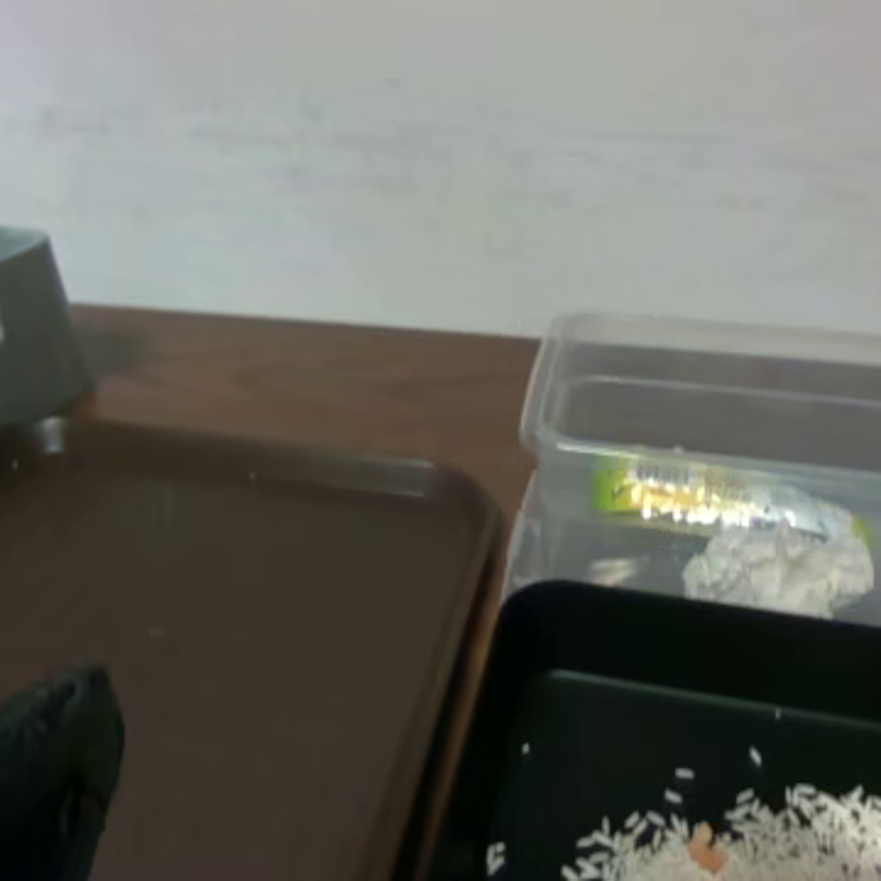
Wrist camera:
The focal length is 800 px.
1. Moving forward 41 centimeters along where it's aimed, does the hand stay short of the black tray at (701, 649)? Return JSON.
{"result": false}
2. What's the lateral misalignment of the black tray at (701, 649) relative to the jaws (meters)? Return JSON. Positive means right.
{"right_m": 0.080}
